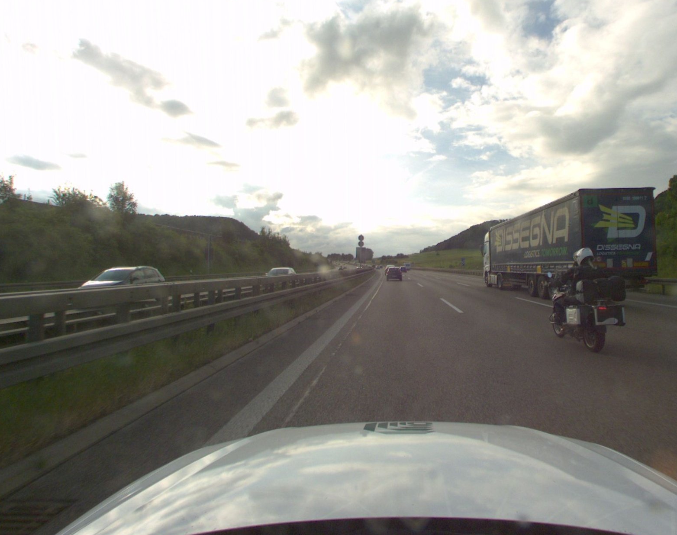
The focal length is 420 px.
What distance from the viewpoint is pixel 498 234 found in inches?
972

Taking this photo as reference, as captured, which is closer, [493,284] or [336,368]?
[336,368]

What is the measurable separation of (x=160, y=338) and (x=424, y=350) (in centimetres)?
426

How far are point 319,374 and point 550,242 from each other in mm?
13553

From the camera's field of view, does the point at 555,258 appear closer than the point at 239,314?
No

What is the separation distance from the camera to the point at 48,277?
33.2 metres

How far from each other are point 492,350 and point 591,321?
174cm

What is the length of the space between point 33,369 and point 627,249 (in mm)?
7039

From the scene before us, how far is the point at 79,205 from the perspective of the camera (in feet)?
149

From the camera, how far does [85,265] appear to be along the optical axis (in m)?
35.3

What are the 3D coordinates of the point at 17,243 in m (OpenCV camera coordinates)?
(-20.52, -1.58, 30.50)

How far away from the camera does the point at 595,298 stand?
6312 mm

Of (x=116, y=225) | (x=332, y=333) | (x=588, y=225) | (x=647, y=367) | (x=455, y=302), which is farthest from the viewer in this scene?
(x=116, y=225)

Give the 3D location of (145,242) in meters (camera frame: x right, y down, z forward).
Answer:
(-22.88, -2.99, 54.76)

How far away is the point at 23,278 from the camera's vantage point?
31.2 meters

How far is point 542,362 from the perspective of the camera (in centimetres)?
621

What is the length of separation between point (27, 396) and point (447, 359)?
5171 millimetres

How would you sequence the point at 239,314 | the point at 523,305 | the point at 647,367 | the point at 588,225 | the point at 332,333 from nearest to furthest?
the point at 647,367 → the point at 239,314 → the point at 332,333 → the point at 588,225 → the point at 523,305

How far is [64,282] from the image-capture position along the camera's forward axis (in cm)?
2895

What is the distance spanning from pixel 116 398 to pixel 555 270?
51.1 feet

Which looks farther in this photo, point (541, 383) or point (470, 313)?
point (470, 313)

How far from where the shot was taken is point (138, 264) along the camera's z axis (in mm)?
46723

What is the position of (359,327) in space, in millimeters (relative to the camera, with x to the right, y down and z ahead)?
(627, 1512, 10860)
